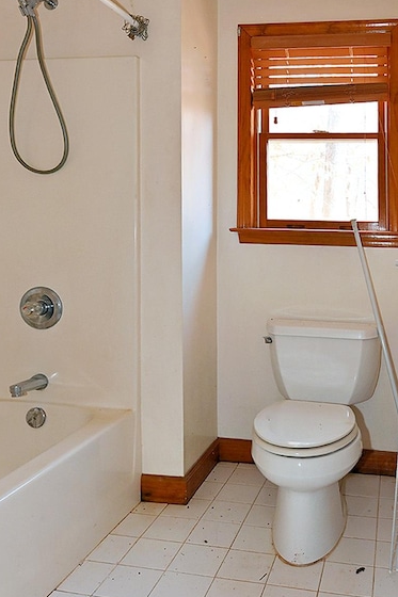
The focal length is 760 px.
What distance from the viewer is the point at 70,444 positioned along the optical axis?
258cm

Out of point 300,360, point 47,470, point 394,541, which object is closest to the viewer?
point 47,470

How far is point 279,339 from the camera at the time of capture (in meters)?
3.27

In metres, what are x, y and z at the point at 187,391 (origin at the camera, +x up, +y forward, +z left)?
(-0.38, 3.12, 0.05)

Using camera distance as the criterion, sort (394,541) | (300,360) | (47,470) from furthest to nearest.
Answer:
1. (300,360)
2. (394,541)
3. (47,470)

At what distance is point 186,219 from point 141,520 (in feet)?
3.95

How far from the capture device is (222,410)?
3.73 metres

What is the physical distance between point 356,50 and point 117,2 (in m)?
1.17

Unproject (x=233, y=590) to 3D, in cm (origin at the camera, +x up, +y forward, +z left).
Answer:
(-92, 241, -11)

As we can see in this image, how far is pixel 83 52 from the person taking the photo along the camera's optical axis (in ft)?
9.89

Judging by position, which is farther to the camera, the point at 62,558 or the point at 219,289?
the point at 219,289

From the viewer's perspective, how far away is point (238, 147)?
11.8 ft

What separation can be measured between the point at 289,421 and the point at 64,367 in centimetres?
96

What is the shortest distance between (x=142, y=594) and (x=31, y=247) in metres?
1.44

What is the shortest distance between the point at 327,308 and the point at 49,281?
4.25 ft

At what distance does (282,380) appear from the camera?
3.30 m

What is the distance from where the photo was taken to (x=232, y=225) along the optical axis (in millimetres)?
3654

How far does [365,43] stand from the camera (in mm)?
3442

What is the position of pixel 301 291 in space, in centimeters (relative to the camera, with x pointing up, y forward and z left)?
(3, 358, -48)

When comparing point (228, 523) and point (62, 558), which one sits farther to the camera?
point (228, 523)

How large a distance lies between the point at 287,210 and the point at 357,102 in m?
0.59

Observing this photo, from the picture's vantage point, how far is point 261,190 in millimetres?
3664
